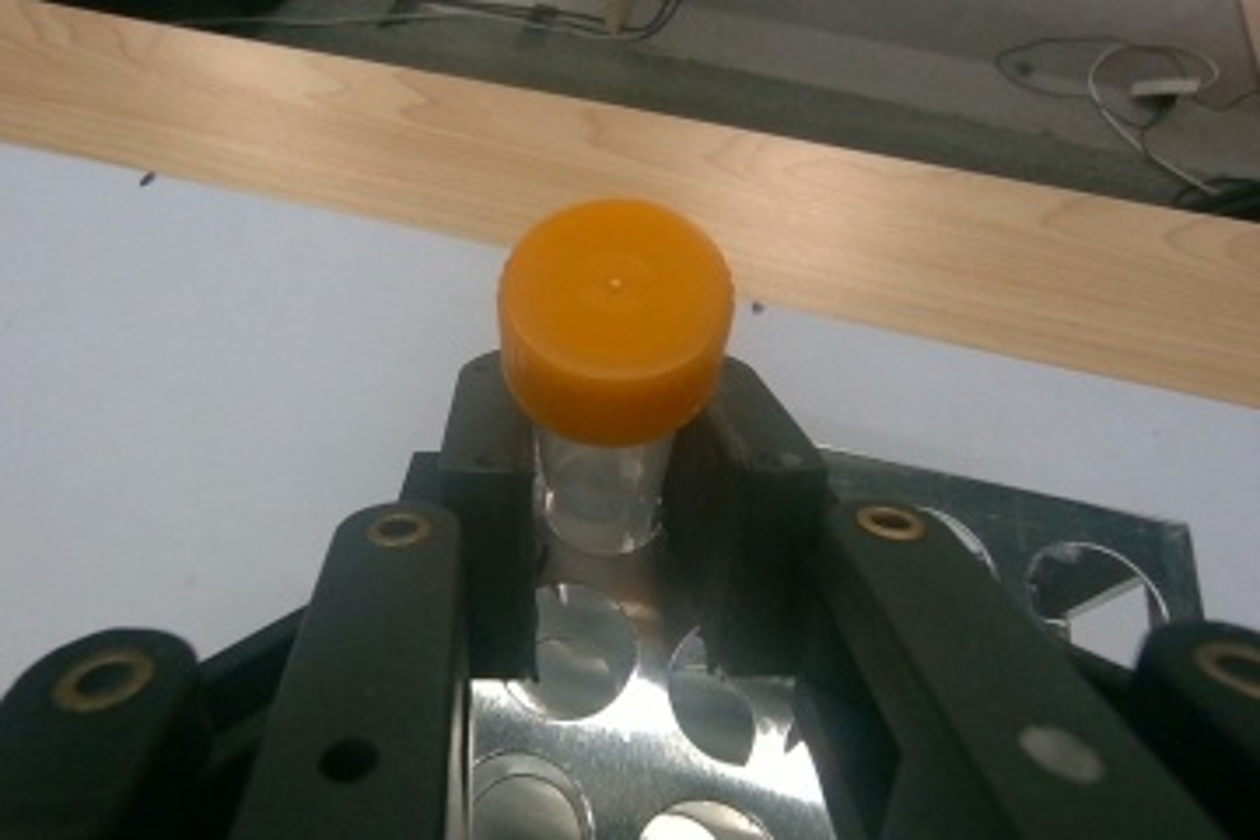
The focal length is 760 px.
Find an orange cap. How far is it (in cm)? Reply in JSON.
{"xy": [614, 285], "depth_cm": 5.7}
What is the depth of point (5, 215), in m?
0.24
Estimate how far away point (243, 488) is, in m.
0.19
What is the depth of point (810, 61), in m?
1.40
